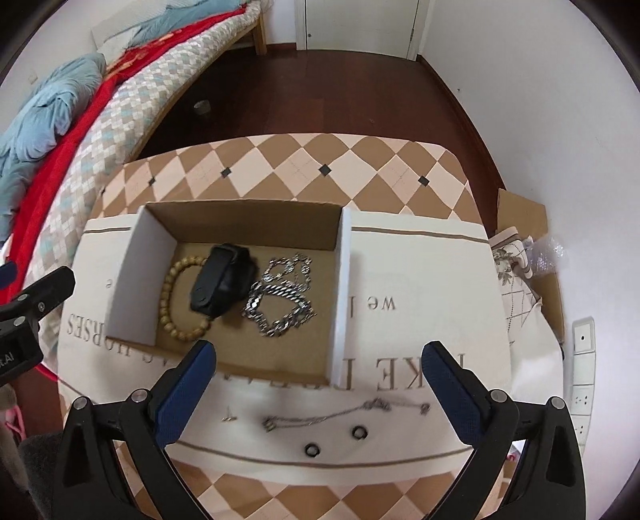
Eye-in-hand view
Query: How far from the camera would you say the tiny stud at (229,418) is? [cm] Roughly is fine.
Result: It's 18 cm away.
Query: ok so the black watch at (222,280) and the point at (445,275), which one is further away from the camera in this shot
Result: The point at (445,275) is farther.
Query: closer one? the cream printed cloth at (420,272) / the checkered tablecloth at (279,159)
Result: The cream printed cloth is the nearer one.
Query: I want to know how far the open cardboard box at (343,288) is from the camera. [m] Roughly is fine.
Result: About 0.15 m.
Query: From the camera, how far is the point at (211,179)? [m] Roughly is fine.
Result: Somewhere near 0.27 m.
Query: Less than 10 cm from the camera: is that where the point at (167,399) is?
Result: Yes.
